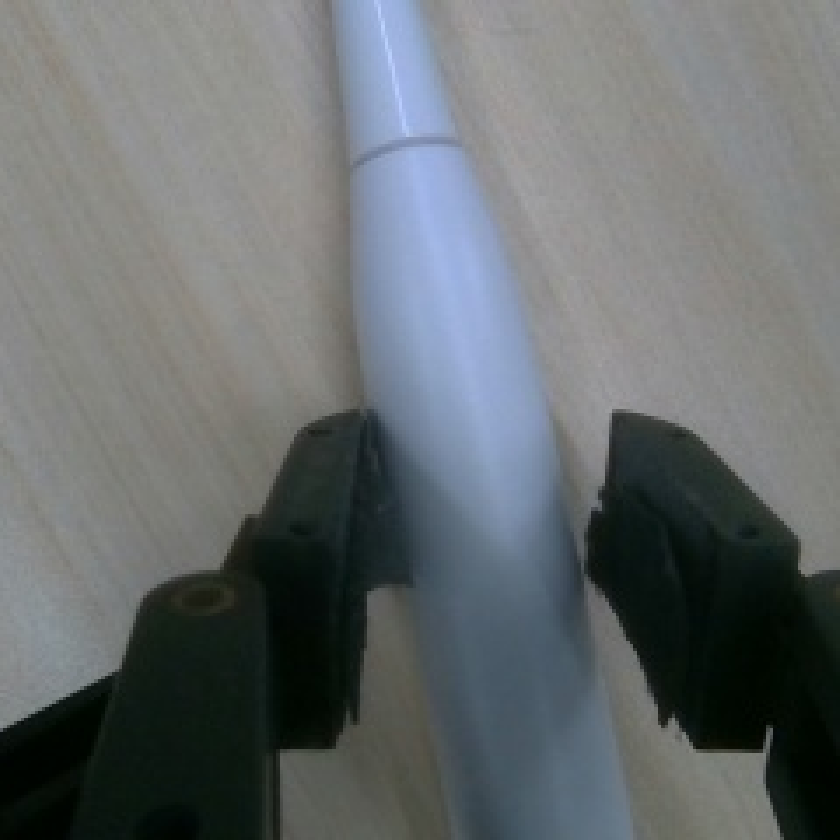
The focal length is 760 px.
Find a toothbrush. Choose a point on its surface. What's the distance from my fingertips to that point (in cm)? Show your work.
Where the fingertips would meet: at (478, 478), depth ~ 11.2 cm
Toothbrush: at (453, 383), depth ~ 9.1 cm
Forward = object depth - fingertip depth = 9.1 - 11.2 = -2.1 cm
Right of the fingertips ~ -0.5 cm
Down from the fingertips ~ -1.3 cm
Straight-line distance = sqrt(forward**2 + right**2 + down**2) = sqrt((-2.1)**2 + (-0.5)**2 + (-1.3)**2) = 2.5 cm
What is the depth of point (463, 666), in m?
0.091
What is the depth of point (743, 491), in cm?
7.8
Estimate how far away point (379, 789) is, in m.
0.124
